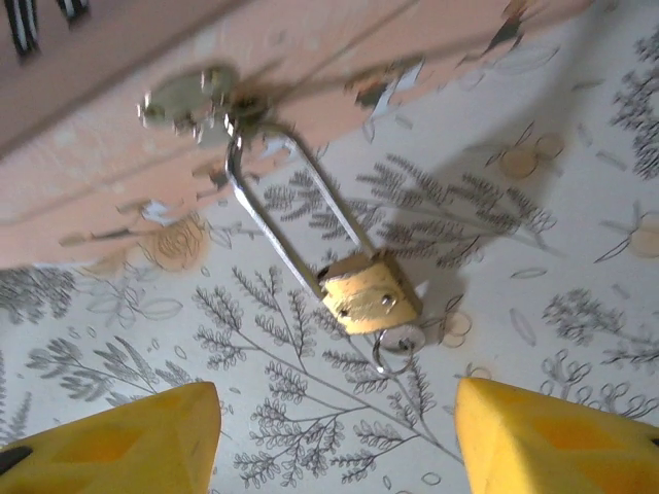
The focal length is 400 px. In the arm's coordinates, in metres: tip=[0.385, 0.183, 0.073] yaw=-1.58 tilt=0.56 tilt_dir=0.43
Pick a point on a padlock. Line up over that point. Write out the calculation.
Padlock: at (368, 293)
Spot straight below the gripper: (376, 350)
Error right in the picture: about 0.001 m
Error up in the picture: about 0.023 m
Picture right, in the arm's axes = (cos(yaw), sin(yaw)) = (cos(-1.58), sin(-1.58)) = (-0.009, -1.000)
Picture up, in the arm's axes = (-sin(yaw), cos(yaw)) = (1.000, -0.009)
Move = error right * picture right + error up * picture up = 0.001 * (-0.009, -1.000) + 0.023 * (1.000, -0.009) = (0.023, -0.001) m
Target = tip + move = (0.385, 0.183) + (0.023, -0.001) = (0.408, 0.182) m
Length of the move = sqrt(0.023^2 + (-0.001)^2) = 0.023 m
Already lined up (within 0.02 m)? 0.023 >= 0.02, so no
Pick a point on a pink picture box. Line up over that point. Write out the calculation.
Pink picture box: at (154, 62)
Spot straight below the gripper: (376, 350)
Error right in the picture: about -0.028 m
Error up in the picture: about 0.071 m
Picture right, in the arm's axes = (cos(yaw), sin(yaw)) = (cos(-1.58), sin(-1.58)) = (-0.009, -1.000)
Picture up, in the arm's axes = (-sin(yaw), cos(yaw)) = (1.000, -0.009)
Move = error right * picture right + error up * picture up = -0.028 * (-0.009, -1.000) + 0.071 * (1.000, -0.009) = (0.071, 0.027) m
Target = tip + move = (0.385, 0.183) + (0.071, 0.027) = (0.456, 0.210) m
Length of the move = sqrt(0.071^2 + 0.027^2) = 0.076 m
Already lined up (within 0.02 m)? 0.076 >= 0.02, so no
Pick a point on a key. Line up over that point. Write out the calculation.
Key: at (399, 343)
Spot straight below the gripper: (376, 350)
Error right in the picture: about 0.009 m
Error up in the picture: about 0.003 m
Picture right, in the arm's axes = (cos(yaw), sin(yaw)) = (cos(-1.58), sin(-1.58)) = (-0.009, -1.000)
Picture up, in the arm's axes = (-sin(yaw), cos(yaw)) = (1.000, -0.009)
Move = error right * picture right + error up * picture up = 0.009 * (-0.009, -1.000) + 0.003 * (1.000, -0.009) = (0.003, -0.009) m
Target = tip + move = (0.385, 0.183) + (0.003, -0.009) = (0.388, 0.174) m
Length of the move = sqrt(0.003^2 + (-0.009)^2) = 0.009 m
Already lined up (within 0.02 m)? 0.009 < 0.02, so yes
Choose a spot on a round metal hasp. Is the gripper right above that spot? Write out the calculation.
Round metal hasp: at (194, 100)
Spot straight below the gripper: (376, 350)
Error right in the picture: about -0.029 m
Error up in the picture: about 0.069 m
Picture right, in the arm's axes = (cos(yaw), sin(yaw)) = (cos(-1.58), sin(-1.58)) = (-0.009, -1.000)
Picture up, in the arm's axes = (-sin(yaw), cos(yaw)) = (1.000, -0.009)
Move = error right * picture right + error up * picture up = -0.029 * (-0.009, -1.000) + 0.069 * (1.000, -0.009) = (0.069, 0.028) m
Target = tip + move = (0.385, 0.183) + (0.069, 0.028) = (0.454, 0.211) m
Length of the move = sqrt(0.069^2 + 0.028^2) = 0.074 m
Lined up (within 0.02 m)? 0.074 >= 0.02, so no
